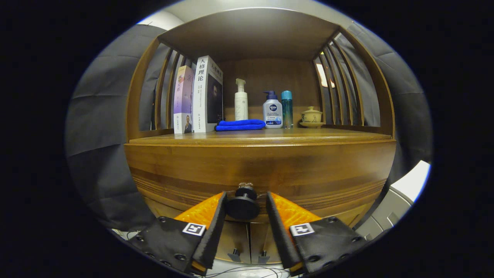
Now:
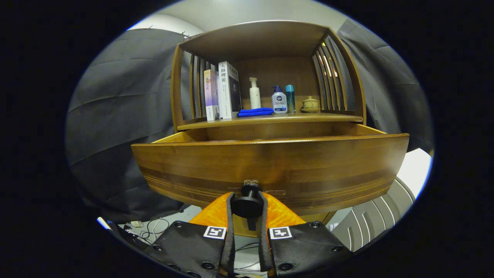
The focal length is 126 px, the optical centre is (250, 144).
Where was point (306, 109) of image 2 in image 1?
[306, 123]
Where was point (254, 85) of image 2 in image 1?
[241, 90]
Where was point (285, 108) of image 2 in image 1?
[279, 121]
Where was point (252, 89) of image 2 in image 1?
[239, 95]
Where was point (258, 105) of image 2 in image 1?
[245, 116]
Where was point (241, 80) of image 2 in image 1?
[226, 84]
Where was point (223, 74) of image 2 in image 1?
[201, 71]
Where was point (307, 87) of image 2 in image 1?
[307, 96]
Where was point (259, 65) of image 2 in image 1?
[250, 67]
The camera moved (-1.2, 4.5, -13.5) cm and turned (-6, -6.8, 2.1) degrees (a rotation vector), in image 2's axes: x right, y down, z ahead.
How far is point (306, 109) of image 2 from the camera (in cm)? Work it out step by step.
In image 1: (306, 123)
Lens distortion: too large to triangulate
Estimated depth ≈ 48.5 cm
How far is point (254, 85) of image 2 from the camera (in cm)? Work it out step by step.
In image 1: (241, 90)
Lens distortion: too large to triangulate
Estimated depth ≈ 49.4 cm
